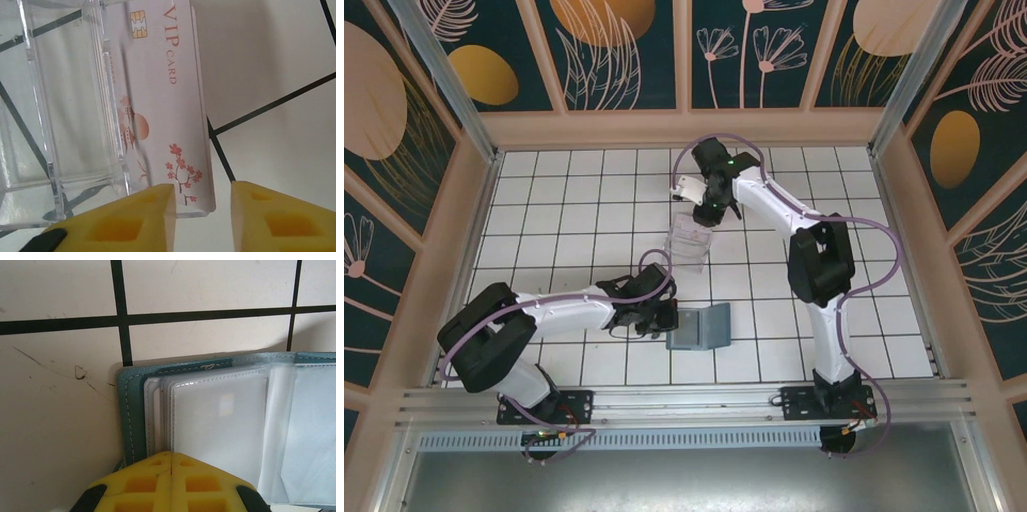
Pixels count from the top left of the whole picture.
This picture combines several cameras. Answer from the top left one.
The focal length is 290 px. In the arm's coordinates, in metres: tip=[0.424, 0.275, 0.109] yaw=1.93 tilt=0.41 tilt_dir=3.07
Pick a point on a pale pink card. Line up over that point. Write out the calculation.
Pale pink card: at (162, 101)
Spot straight below the gripper: (189, 164)
Error right in the picture: about -0.009 m
Error up in the picture: about 0.026 m
Picture right, in the arm's axes = (cos(yaw), sin(yaw)) = (cos(1.93), sin(1.93)) = (-0.352, 0.936)
Picture up, in the arm's axes = (-sin(yaw), cos(yaw)) = (-0.936, -0.352)
Move = error right * picture right + error up * picture up = -0.009 * (-0.352, 0.936) + 0.026 * (-0.936, -0.352) = (-0.021, -0.018) m
Goal = tip + move = (0.424, 0.275) + (-0.021, -0.018) = (0.403, 0.257) m
Length of the move = sqrt((-0.021)^2 + (-0.018)^2) = 0.028 m
Lined up already (within 0.02 m)? 0.028 >= 0.02, so no
